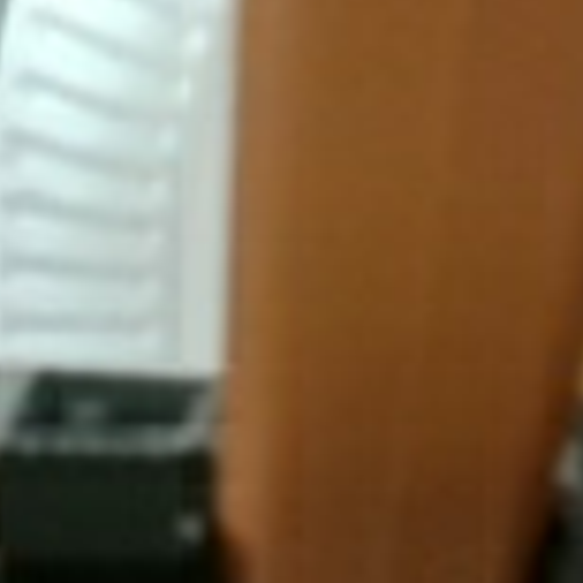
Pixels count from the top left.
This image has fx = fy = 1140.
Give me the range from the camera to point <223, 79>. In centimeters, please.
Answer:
16.1 cm.
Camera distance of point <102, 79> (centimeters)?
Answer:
16.4 cm.
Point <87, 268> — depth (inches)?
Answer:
6.7 in.
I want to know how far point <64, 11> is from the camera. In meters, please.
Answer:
0.163 m.
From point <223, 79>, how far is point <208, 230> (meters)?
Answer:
0.022 m.
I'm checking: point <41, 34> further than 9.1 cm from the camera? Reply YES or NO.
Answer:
YES.
